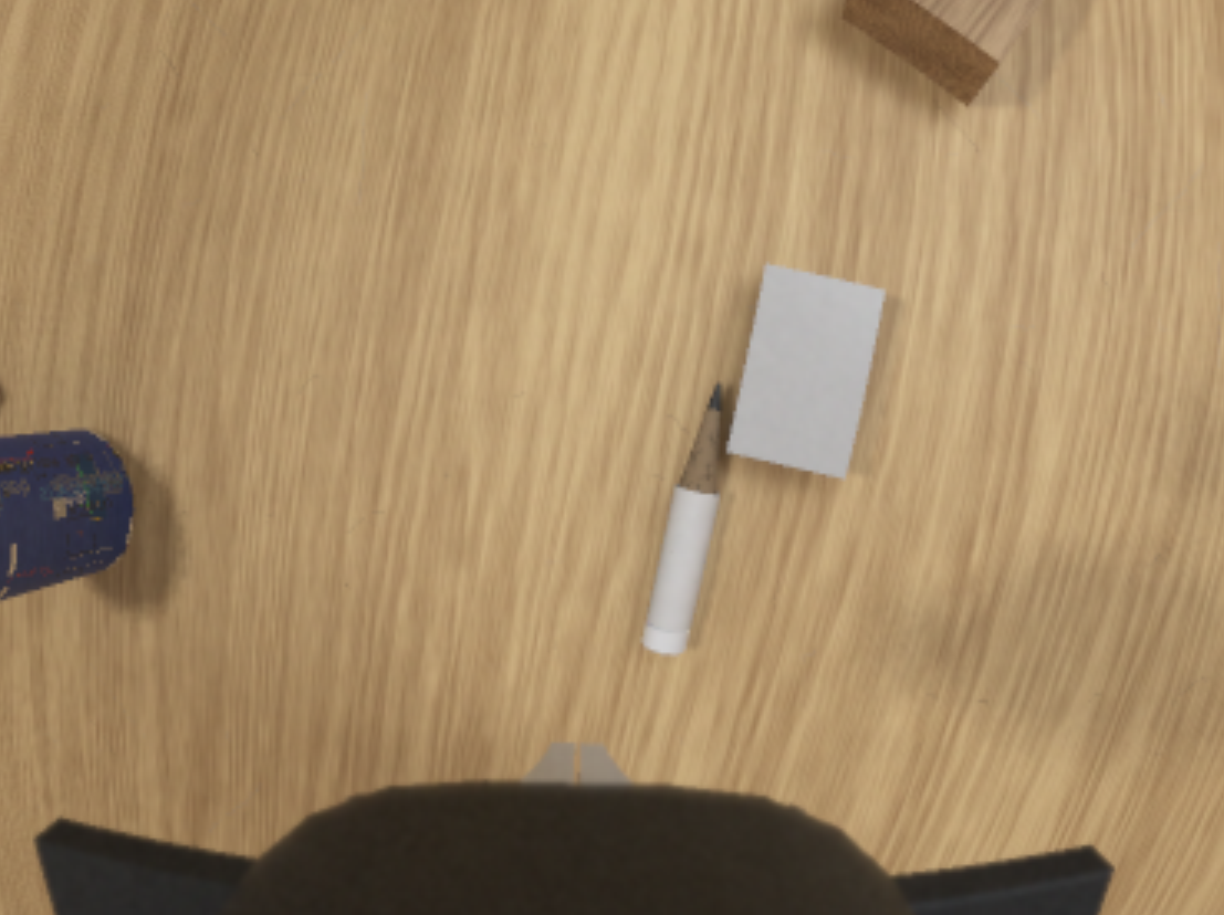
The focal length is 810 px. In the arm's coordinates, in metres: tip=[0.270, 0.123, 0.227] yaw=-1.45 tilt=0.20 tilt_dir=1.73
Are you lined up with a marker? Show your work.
Marker: pixel (684, 542)
Going straight down, the gripper lands at: (674, 558)
Gap right in the image ≈ 0.003 m
Gap up in the image ≈ 0.006 m
Image right, in the arm's axes = (cos(yaw), sin(yaw)) = (cos(-1.45), sin(-1.45)) = (0.121, -0.993)
Image up, in the arm's axes = (-sin(yaw), cos(yaw)) = (0.993, 0.121)
Move = gap right · image right + gap up · image up = 0.003 · (0.121, -0.993) + 0.006 · (0.993, 0.121) = (0.006, -0.002) m
Target = tip + move = (0.270, 0.123) + (0.006, -0.002) = (0.276, 0.121) m
Distance to move = √(0.006² + (-0.002)²) = 0.006 m
Lined up (within 0.02 m)? 0.006 < 0.02, so yes
